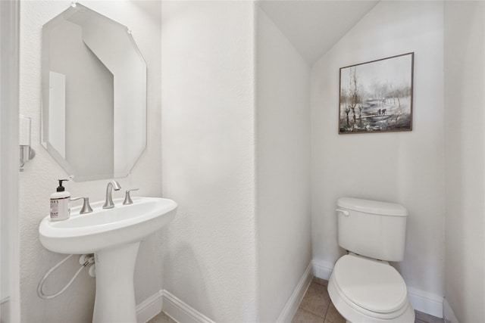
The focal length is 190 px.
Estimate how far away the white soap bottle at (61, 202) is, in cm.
80.3
